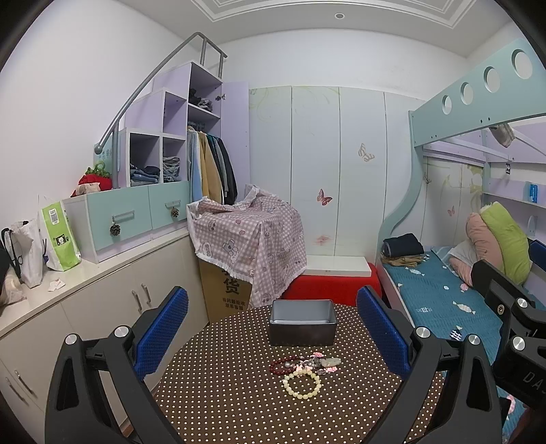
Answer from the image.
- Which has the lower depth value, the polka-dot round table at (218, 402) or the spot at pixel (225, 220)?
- the polka-dot round table at (218, 402)
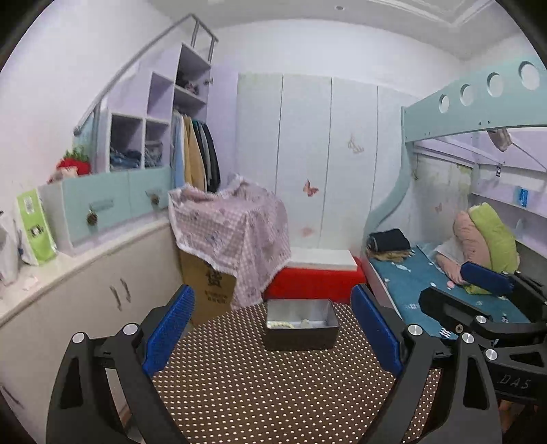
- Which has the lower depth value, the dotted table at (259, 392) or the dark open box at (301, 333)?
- the dotted table
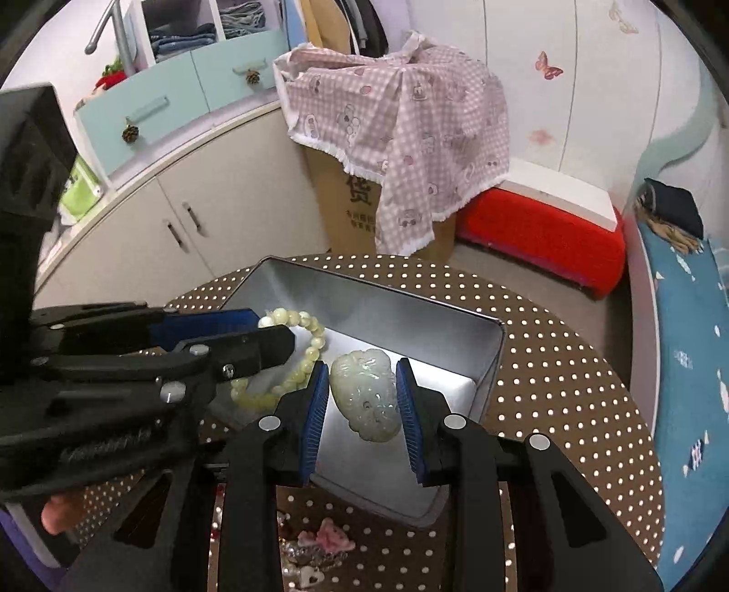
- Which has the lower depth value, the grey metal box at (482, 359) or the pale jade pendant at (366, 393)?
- the pale jade pendant
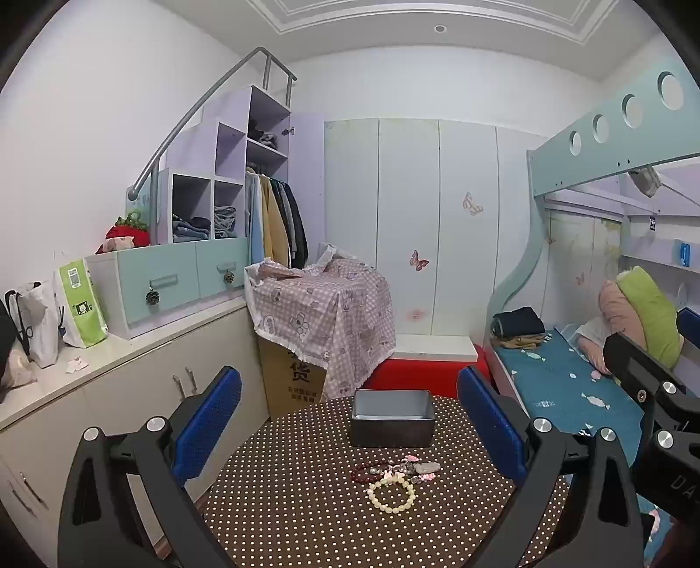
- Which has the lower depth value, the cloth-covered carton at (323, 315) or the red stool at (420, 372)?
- the cloth-covered carton
